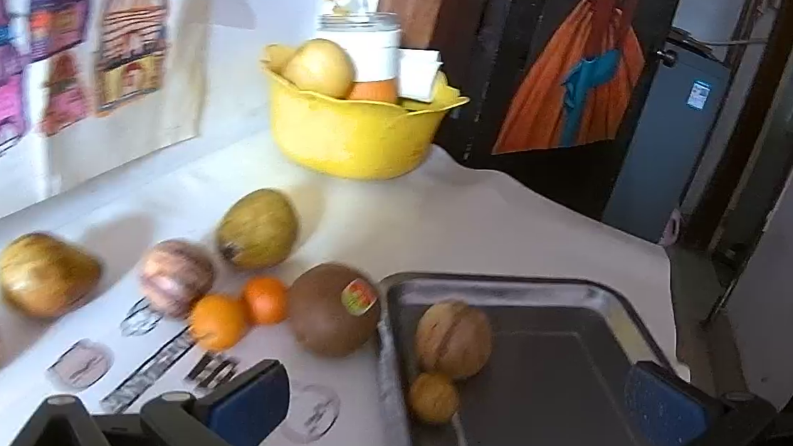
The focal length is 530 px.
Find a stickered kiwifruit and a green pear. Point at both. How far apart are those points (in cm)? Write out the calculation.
Stickered kiwifruit: at (333, 308), depth ~ 28.9 cm
Green pear: at (258, 230), depth ~ 33.4 cm
Difference in the image plane ~ 7.7 cm
Depth difference = 33.4 - 28.9 = 4.5 cm
Total distance = sqrt(difference in the image plane**2 + depth difference**2) = sqrt(7.7**2 + 4.5**2) = 8.9 cm
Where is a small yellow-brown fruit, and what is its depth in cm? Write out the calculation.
Location: (433, 397)
Edges: (433, 373), (433, 425)
Span in pixels = 425 - 373 = 52 px
Physical span ~ 2.9 cm
Depth = focal length * physical span / span in pixels = 530 * 2.9 / 52 = 29.6 cm
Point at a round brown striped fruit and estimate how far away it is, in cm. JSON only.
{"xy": [454, 338], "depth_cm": 30.6}
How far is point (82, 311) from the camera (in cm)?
26.8
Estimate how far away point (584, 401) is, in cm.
32.5
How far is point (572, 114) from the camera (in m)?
1.129
